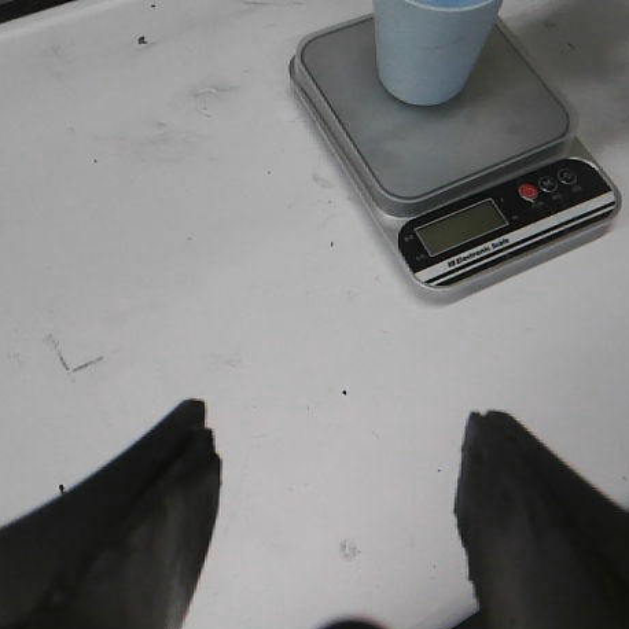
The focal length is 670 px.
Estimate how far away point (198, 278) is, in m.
0.401
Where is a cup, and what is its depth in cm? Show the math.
Pixel: (427, 40)
Edge pixels: (376, 52), (479, 52)
Apparent size = 479 - 376 = 103 px
True size: about 6.0 cm
Distance = focal length * true size / apparent size = 670 * 6.0 / 103 = 39.0 cm
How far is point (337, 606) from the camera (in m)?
0.323
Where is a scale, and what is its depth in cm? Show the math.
Pixel: (479, 184)
Edge pixels: (360, 192), (543, 80)
Apparent size = sqrt((543 - 360)^2 + (192 - 80)^2) = 215 px
True size: about 14.1 cm
Distance = focal length * true size / apparent size = 670 * 14.1 / 215 = 43.9 cm
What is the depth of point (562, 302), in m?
0.403
